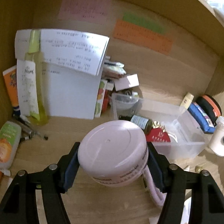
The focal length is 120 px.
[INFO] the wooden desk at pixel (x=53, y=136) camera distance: 24.1 cm
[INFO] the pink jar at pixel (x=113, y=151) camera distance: 8.2 cm
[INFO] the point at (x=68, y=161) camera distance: 8.0 cm
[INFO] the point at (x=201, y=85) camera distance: 44.4 cm
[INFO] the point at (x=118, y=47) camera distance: 32.4 cm
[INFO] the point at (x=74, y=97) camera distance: 27.1 cm
